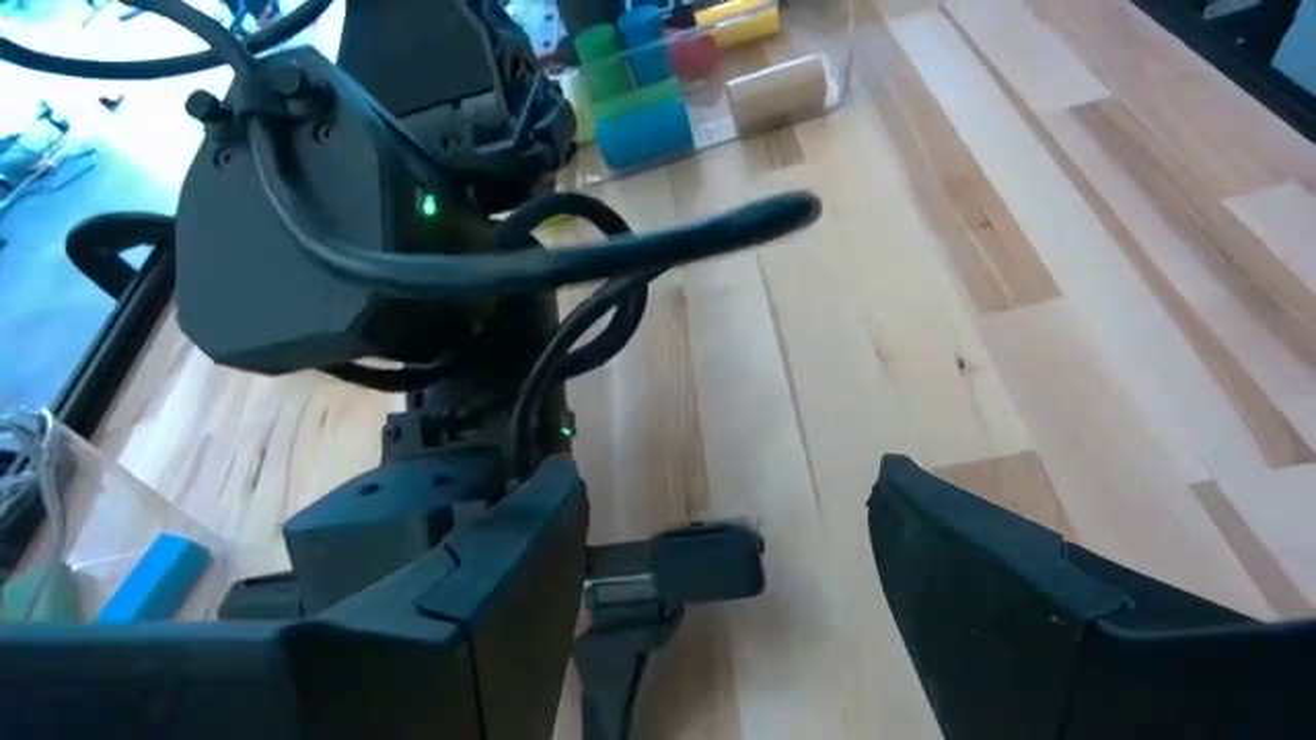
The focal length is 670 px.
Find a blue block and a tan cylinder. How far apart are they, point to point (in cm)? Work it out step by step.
Blue block: at (153, 593), depth ~ 32.1 cm
Tan cylinder: at (778, 93), depth ~ 43.1 cm
Offset across the image ~ 43.4 cm
Depth offset = 43.1 - 32.1 = 11.0 cm
Straight-line distance = sqrt(offset across the image**2 + depth offset**2) = sqrt(43.4**2 + 11.0**2) = 44.8 cm
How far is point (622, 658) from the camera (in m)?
0.208
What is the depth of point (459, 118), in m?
0.219
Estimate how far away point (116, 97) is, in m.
3.582
